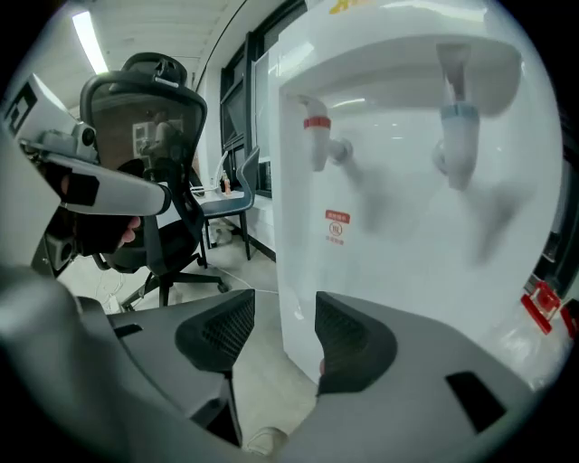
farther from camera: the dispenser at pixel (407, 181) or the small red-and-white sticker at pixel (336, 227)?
The small red-and-white sticker.

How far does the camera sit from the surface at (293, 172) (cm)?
Roughly 18.4 centimeters.

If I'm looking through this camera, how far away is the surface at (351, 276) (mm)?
Roughly 170 millimeters.

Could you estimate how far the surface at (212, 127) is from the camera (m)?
Roughly 1.797 meters.

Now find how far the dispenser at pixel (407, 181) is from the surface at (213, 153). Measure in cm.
Roughly 264.0 centimeters.

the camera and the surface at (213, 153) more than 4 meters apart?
No.

